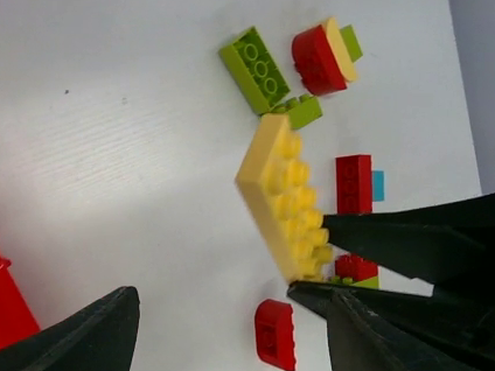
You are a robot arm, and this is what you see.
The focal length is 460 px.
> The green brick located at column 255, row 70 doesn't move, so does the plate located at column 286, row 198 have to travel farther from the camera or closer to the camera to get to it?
farther
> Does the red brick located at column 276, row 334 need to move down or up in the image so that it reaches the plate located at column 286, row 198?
up
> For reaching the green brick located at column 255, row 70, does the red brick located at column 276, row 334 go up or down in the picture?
up
